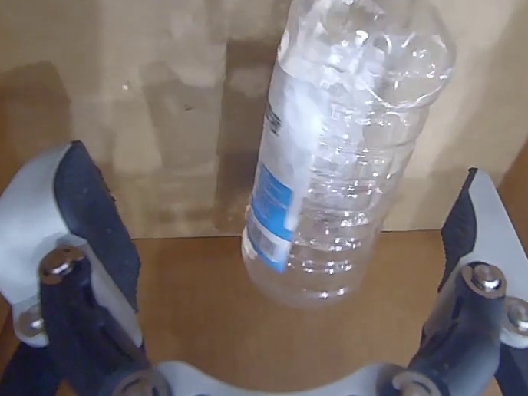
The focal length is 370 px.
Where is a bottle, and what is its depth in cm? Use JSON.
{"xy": [364, 65], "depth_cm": 11.2}
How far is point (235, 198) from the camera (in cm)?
21.4
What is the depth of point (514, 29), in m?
0.187
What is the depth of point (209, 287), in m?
0.197
